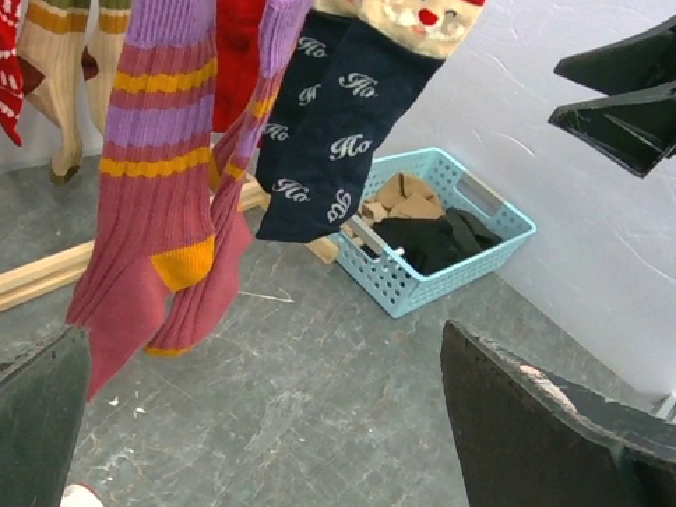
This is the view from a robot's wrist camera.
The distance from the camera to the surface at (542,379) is eleven centimetres.
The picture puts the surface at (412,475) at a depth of sixty-one centimetres.
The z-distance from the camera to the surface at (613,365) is eighty-eight centimetres.
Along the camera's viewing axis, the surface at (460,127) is ninety-six centimetres out.
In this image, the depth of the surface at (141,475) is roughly fifty centimetres.
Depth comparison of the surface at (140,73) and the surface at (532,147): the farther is the surface at (532,147).
